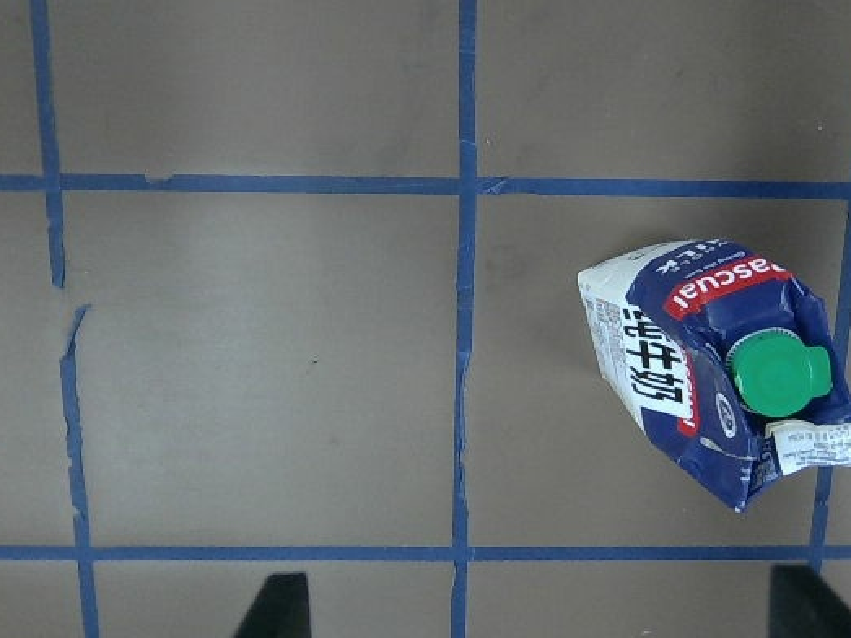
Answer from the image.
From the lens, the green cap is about 28.2cm away.
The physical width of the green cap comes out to 3.5cm.
